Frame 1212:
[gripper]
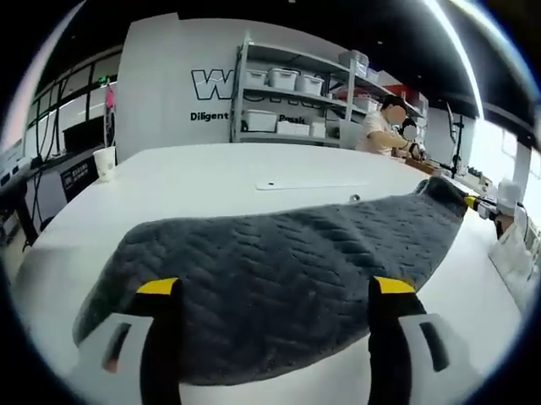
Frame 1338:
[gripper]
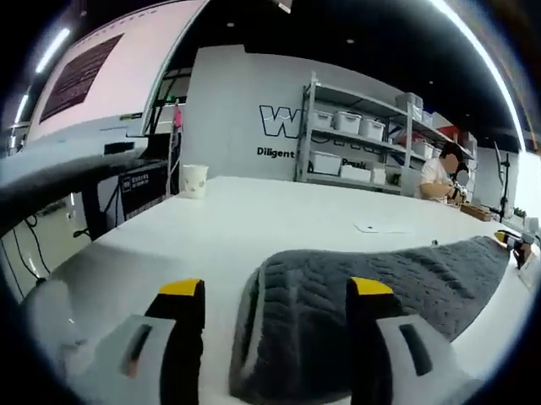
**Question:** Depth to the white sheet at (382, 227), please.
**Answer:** 35.6cm

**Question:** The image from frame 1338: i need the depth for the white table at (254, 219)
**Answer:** 34.1cm

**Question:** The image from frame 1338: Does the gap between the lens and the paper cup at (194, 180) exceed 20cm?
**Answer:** yep

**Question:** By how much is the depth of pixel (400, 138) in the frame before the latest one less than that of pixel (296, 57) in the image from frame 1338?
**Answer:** 105.5cm

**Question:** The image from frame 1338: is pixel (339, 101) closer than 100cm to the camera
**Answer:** nope

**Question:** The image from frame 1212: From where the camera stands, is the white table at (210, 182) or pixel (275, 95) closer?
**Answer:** the white table at (210, 182)

